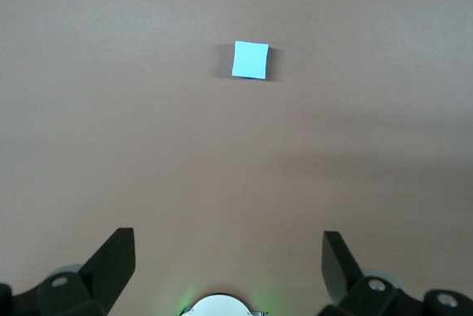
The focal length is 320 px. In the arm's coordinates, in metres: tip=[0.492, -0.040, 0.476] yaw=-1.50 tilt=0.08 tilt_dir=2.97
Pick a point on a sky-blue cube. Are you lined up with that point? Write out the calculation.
Sky-blue cube: pixel (250, 54)
Spot straight below the gripper: (248, 120)
Offset right in the image ≈ 0.009 m
Offset up in the image ≈ 0.124 m
Image right, in the arm's axes = (cos(yaw), sin(yaw)) = (cos(-1.50), sin(-1.50)) = (0.071, -0.997)
Image up, in the arm's axes = (-sin(yaw), cos(yaw)) = (0.997, 0.071)
Move = offset right × image right + offset up × image up = 0.009 × (0.071, -0.997) + 0.124 × (0.997, 0.071) = (0.124, 0.000) m
Target = tip + move = (0.492, -0.040) + (0.124, 0.000) = (0.616, -0.040) m
Distance to move = √(0.124² + 0.000²) = 0.124 m
Lined up (within 0.02 m)? 0.124 ≥ 0.02, so no
